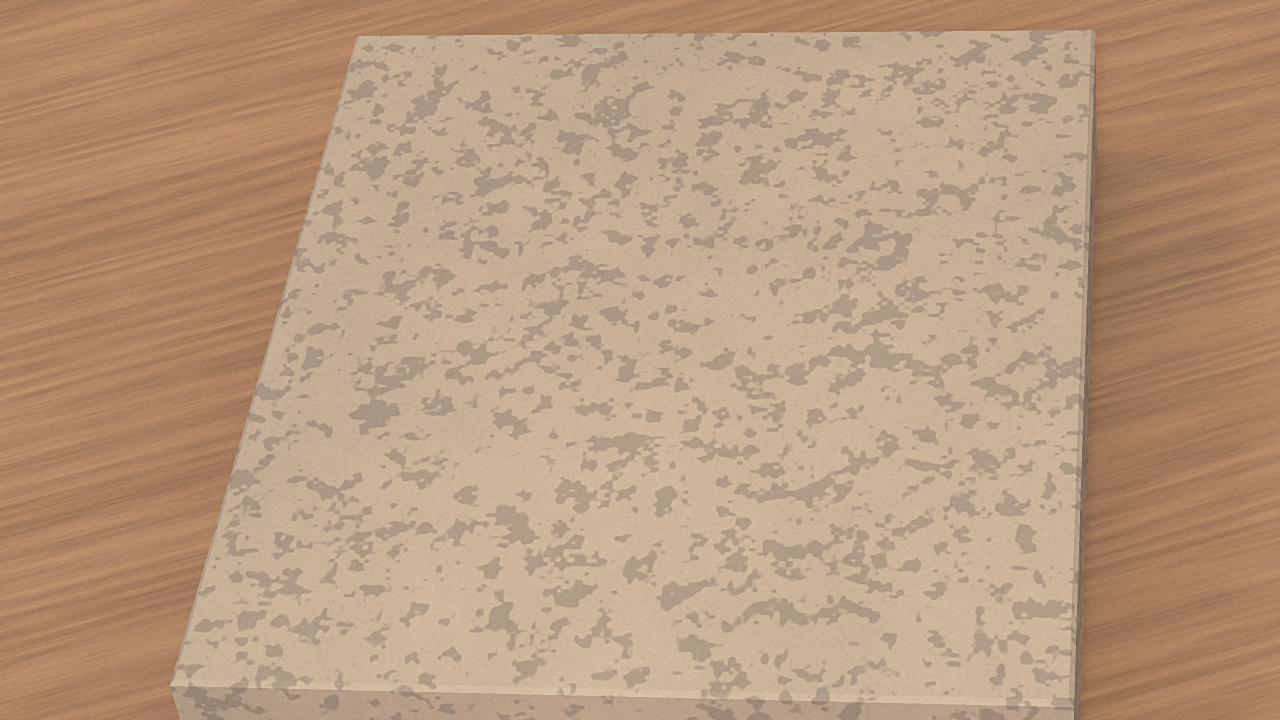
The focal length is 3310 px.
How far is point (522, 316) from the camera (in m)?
0.574
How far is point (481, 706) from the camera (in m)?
0.516
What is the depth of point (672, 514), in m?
0.536
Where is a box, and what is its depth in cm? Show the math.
Position in the image: (673, 388)
Edge pixels: (260, 374), (1089, 374)
Span in the image = 1089 − 260 = 829 px
Physical span ≈ 14.2 cm
Distance = focal length × physical span ÷ span in the image = 3310 × 14.2 ÷ 829 = 56.7 cm
